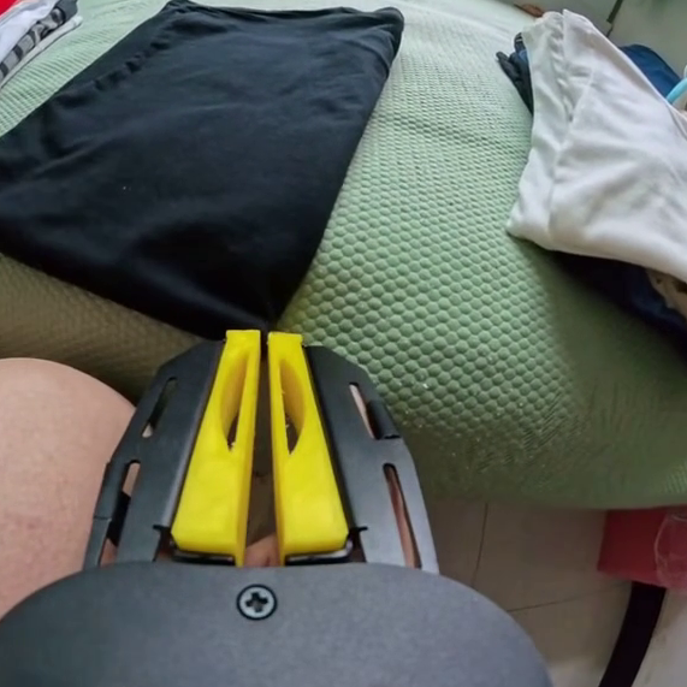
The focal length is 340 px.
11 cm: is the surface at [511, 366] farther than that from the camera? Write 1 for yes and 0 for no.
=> 1
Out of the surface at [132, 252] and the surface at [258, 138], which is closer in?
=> The surface at [132, 252], it seems.
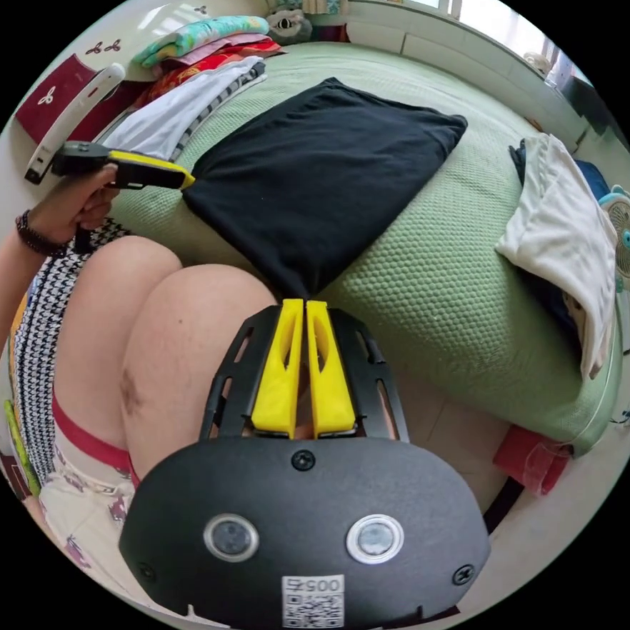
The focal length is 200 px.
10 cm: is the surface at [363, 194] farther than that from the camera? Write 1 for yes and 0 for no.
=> 1
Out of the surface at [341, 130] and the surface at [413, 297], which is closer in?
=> The surface at [413, 297], it seems.
